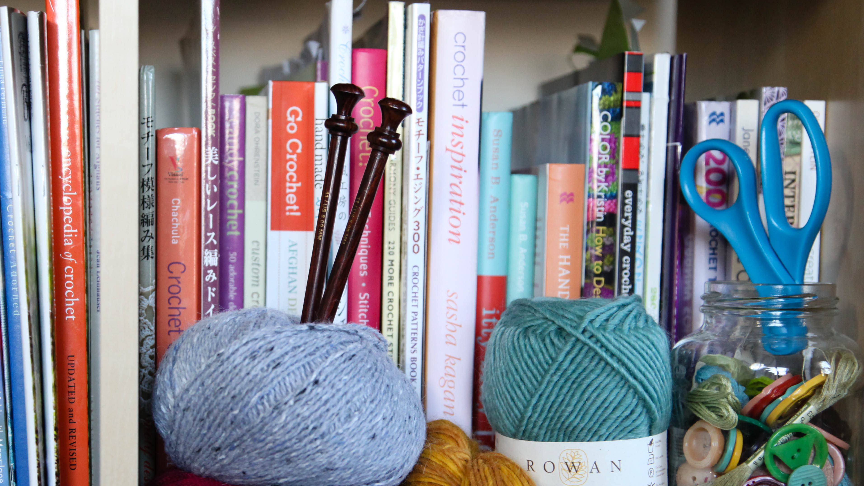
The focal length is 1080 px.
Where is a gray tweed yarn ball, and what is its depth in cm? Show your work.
Pixel: (287, 406)
Endpoints: (157, 381), (422, 430)
Apparent span = sqrt((422 - 157)^2 + (430 - 381)^2) = 269 px
Real span: about 9.5 cm
Depth = focal length * real span / apparent span = 1080 * 9.5 / 269 = 38.1 cm
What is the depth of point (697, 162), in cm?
47.8
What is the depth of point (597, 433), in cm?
40.5
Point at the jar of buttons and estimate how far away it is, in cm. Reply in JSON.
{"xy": [768, 466], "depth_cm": 40.9}
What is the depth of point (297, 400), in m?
0.37
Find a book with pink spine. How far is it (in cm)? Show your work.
Pixel: (357, 159)
Endpoints: (364, 324), (367, 49)
Apparent span = sqrt((367 - 364)^2 + (324 - 49)^2) = 275 px
Real span: about 11.6 cm
Depth = focal length * real span / apparent span = 1080 * 11.6 / 275 = 45.6 cm
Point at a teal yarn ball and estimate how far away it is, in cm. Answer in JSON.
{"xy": [589, 403], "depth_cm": 40.4}
